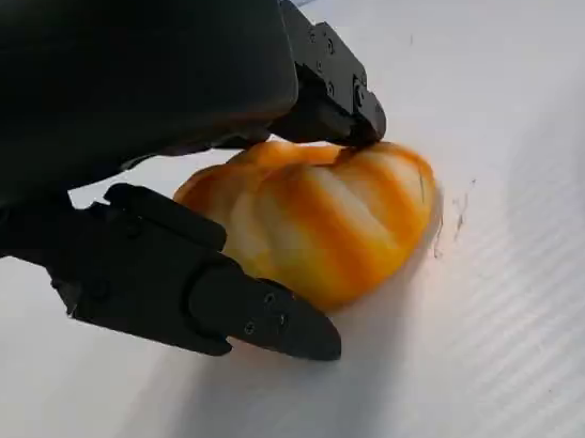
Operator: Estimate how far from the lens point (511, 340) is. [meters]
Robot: 0.102 m
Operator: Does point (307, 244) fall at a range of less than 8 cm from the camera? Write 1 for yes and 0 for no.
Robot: 0
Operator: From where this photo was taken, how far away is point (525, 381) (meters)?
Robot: 0.094 m
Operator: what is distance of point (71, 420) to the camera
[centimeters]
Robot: 15.4 cm
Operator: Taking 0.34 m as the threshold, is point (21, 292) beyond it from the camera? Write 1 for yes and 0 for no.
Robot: 0
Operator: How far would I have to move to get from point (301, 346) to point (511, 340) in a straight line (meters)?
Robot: 0.052 m
